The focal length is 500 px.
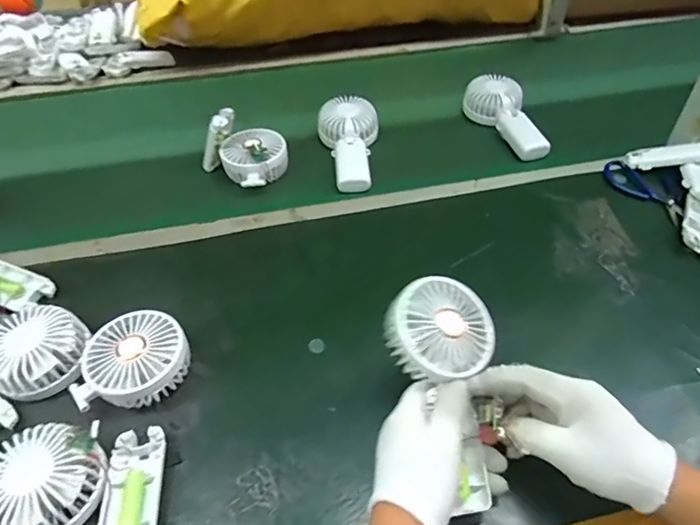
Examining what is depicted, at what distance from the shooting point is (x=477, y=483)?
1.247 ft

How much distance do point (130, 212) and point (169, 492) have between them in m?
0.428

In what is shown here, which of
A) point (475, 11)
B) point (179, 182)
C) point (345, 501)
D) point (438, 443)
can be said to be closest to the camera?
point (438, 443)

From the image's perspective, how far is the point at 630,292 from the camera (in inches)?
20.43

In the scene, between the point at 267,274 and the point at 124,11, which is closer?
the point at 267,274

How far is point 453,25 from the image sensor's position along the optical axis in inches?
38.07

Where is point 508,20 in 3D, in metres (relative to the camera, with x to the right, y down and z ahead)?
(0.302, -0.457, 0.943)

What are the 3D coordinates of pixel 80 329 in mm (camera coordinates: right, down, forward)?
(-261, 66, 493)

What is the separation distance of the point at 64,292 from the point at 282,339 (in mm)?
249

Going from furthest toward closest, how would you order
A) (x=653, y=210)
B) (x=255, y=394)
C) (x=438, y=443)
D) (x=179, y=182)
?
(x=179, y=182), (x=653, y=210), (x=255, y=394), (x=438, y=443)

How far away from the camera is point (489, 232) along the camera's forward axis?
0.576 metres

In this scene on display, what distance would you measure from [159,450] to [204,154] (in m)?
0.411

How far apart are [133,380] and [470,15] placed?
874 millimetres

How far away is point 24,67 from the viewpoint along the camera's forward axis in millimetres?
873

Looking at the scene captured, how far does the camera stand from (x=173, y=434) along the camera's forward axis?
1.460ft

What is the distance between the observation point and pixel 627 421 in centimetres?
34.9

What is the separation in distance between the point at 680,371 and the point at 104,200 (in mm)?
730

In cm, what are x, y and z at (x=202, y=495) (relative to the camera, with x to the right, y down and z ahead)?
(-12.2, 19.4, 41.2)

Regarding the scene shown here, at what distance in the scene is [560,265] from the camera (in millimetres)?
543

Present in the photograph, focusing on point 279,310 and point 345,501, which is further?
point 279,310

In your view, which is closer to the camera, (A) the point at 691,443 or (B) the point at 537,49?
(A) the point at 691,443

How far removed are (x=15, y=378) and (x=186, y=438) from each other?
0.161m

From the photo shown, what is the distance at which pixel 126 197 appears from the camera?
71.3 centimetres
